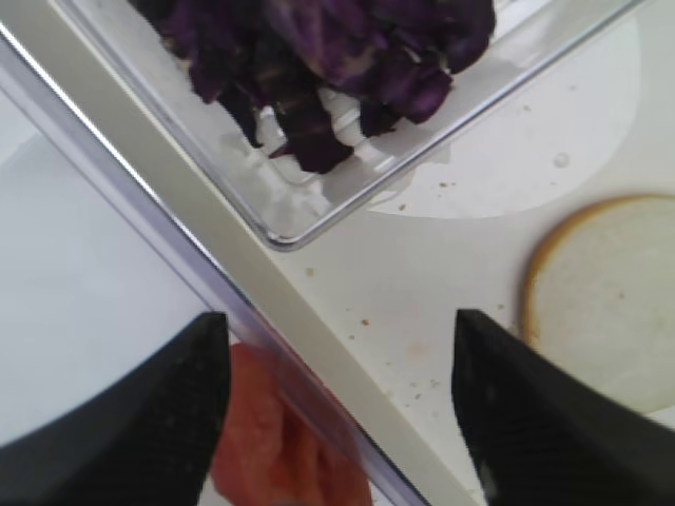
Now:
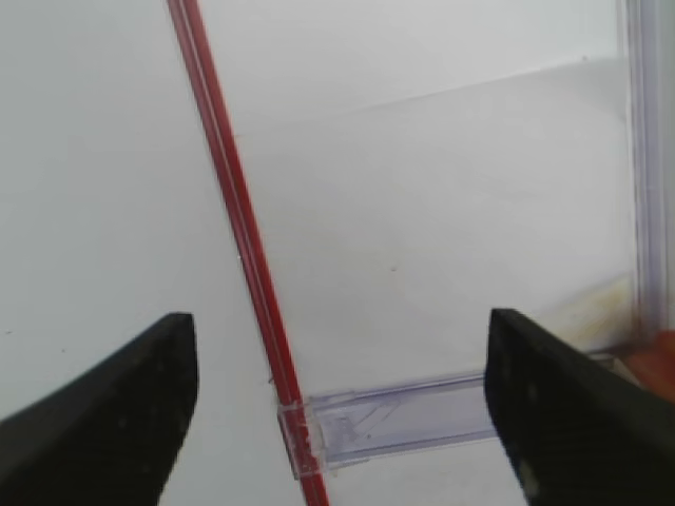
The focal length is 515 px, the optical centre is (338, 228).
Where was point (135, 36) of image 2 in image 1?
out of view
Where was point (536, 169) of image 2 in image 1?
[54, 260]
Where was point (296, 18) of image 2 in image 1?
out of view
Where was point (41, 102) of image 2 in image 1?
out of view
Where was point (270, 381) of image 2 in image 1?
out of view
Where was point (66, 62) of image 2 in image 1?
out of view
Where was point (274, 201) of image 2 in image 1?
out of view
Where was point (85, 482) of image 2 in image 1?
on the gripper
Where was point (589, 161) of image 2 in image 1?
[93, 234]
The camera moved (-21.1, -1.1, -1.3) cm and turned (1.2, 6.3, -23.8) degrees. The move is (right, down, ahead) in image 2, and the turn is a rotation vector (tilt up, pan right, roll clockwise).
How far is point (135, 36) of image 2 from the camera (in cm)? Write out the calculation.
Match in image 1: out of view, so can't triangulate
Estimated depth ~ 19.4 cm
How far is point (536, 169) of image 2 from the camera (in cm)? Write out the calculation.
Match in image 1: (54, 260)
Lens distortion: small
Without the rotation = (54, 260) rotated by (-1.2, -6.3, 23.8) degrees = (-13, 135)
Disparity in x = -13 - 536 = -549 px
Pixels from centre = -13 - 338 = -351 px
Depth = (focal length * move right - pixels from centre * move ahead) / disparity = (515 * (-21.1) - (-351) * (-1.3)) / (-549) = (-10866.5 - 456.3) / (-549) = -11322.8 / (-549) = 20.6 cm
